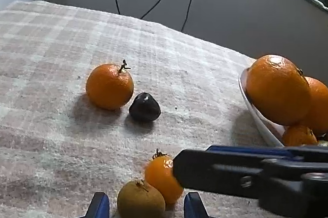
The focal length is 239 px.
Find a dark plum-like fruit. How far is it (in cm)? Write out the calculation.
Location: (144, 109)
Endpoints: (134, 99), (155, 120)
Size in the image = sqrt((155 - 134)**2 + (120 - 99)**2) = 30 px
True size ~ 2.3 cm
Distance from the camera = focal length * true size / size in the image = 239 * 2.3 / 30 = 18.3 cm
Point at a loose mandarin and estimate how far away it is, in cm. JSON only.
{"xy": [110, 86], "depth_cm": 17.0}
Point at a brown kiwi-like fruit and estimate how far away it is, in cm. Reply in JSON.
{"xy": [141, 206], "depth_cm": 11.7}
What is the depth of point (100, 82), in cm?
16.9
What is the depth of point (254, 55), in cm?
66.9
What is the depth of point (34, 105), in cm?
16.5
